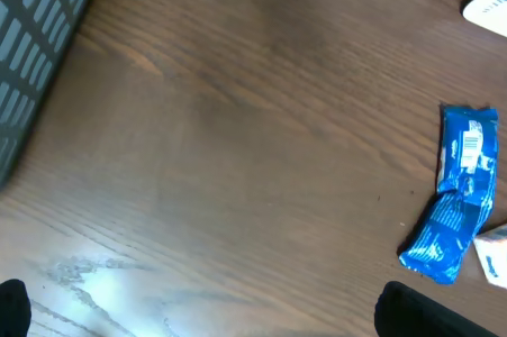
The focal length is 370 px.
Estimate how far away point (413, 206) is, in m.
0.39
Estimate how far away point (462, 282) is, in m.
0.39
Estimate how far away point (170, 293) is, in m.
0.36
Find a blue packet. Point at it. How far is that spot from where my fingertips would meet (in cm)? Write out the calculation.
Where the fingertips would meet: at (196, 301), depth: about 9.5 cm
Blue packet: at (461, 209), depth: about 37.0 cm
Forward = object depth - fingertip depth = 37.0 - 9.5 = 27.5 cm
Right of the fingertips: about 26.9 cm
Down from the fingertips: about 0.4 cm
Total distance = sqrt(forward^2 + right^2 + down^2) = sqrt(27.5^2 + 26.9^2 + 0.4^2) = 38.5 cm
